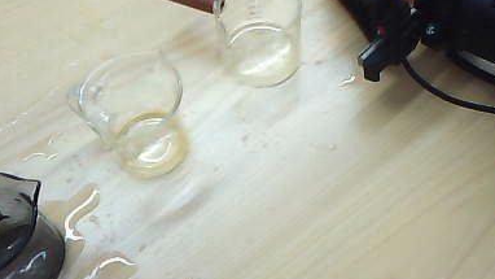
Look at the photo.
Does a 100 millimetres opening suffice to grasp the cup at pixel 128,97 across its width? yes
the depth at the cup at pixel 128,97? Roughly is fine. 421 millimetres
